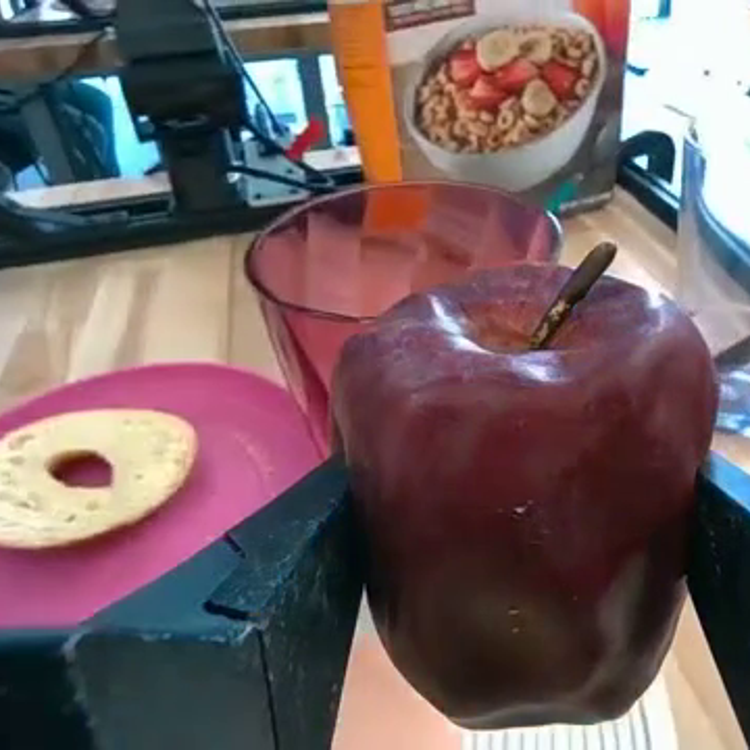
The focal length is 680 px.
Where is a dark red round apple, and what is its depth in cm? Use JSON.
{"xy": [521, 490], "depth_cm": 7.9}
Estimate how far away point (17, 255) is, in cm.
55.4
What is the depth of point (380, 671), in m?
0.250
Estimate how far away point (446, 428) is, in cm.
8.0
